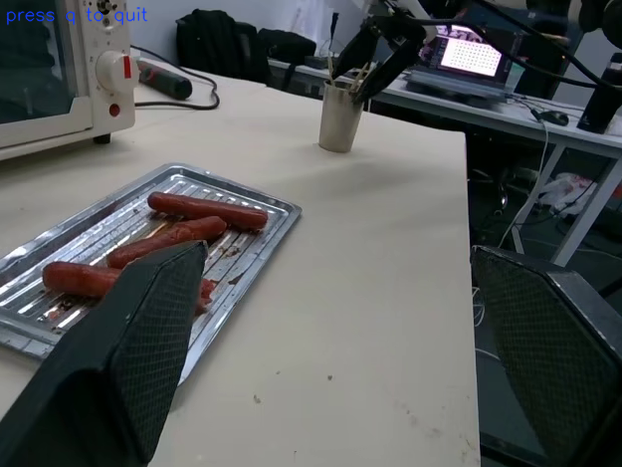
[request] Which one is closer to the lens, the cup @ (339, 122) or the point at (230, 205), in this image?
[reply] the point at (230, 205)
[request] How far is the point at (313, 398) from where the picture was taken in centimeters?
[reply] ~19.8 centimeters
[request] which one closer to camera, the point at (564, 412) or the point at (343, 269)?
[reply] the point at (564, 412)
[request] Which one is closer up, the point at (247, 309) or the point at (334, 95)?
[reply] the point at (247, 309)
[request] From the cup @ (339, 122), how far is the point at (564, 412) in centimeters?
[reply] ~47.9 centimeters
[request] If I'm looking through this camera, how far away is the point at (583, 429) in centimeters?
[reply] ~6.3 centimeters
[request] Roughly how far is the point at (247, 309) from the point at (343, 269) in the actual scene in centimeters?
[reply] ~8.9 centimeters
